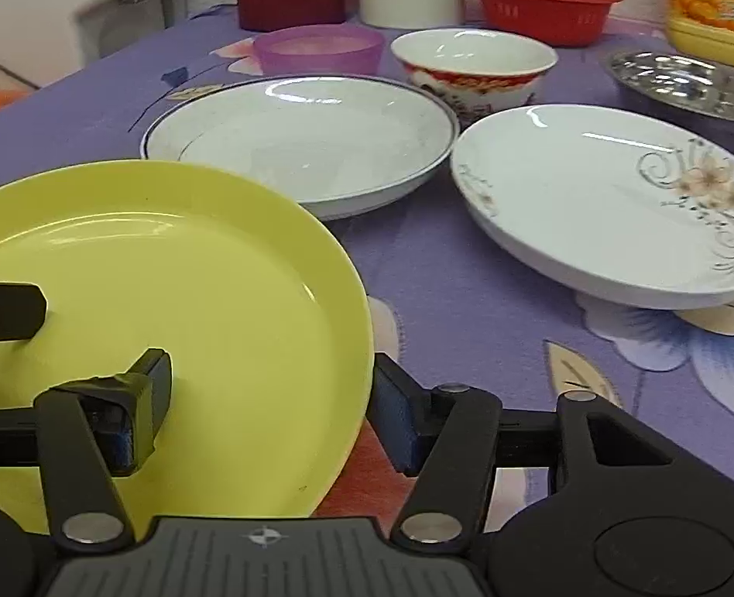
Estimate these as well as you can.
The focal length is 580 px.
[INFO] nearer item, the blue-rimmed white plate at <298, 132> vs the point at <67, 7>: The blue-rimmed white plate at <298, 132>.
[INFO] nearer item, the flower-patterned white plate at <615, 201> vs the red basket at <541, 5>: The flower-patterned white plate.
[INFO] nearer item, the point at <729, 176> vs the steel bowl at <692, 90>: The point at <729, 176>.
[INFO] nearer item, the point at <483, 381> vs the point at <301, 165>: The point at <483, 381>.
